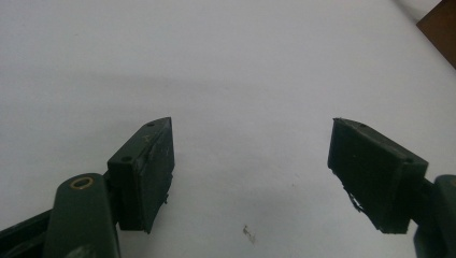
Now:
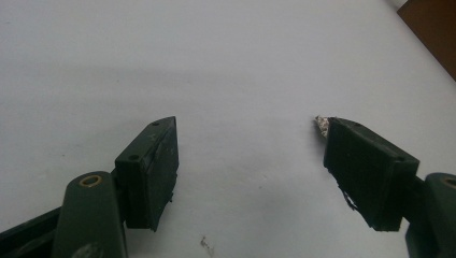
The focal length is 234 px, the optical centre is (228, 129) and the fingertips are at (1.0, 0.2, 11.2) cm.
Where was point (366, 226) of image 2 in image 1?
[373, 228]
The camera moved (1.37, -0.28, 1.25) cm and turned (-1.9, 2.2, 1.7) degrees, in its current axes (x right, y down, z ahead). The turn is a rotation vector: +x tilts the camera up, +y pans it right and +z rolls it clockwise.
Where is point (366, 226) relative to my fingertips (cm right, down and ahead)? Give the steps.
Match in image 1: (373, 228)
Lens distortion: small
With the camera's turn undone = (373, 228) rotated by (1.9, -2.2, -1.7) degrees = (362, 213)
Disparity in y = 213 - 226 = -13 px
Pixels from centre = 213 - 129 = 84 px
Depth = (focal length * move down - pixels from centre * move ahead) / disparity = (234 * (-0.28) - 84 * 1.25) / (-13) = (-65.52 - 105) / (-13) = -170.52 / (-13) = 13.1 cm
Right of the camera = (x - centre x) * depth / focal length = (366 - 228) * 13.1 / 234 = 7.7 cm
Down from the camera = (y - centre y) * depth / focal length = (226 - 129) * 13.1 / 234 = 5.4 cm
Offset = (right, down, depth) - fingertips = (7.7, 5.4, 13.1) - (1.0, 0.2, 11.2) = (6.7, 5.2, 1.9) cm
If I closed now, would that point be between the fingertips? no
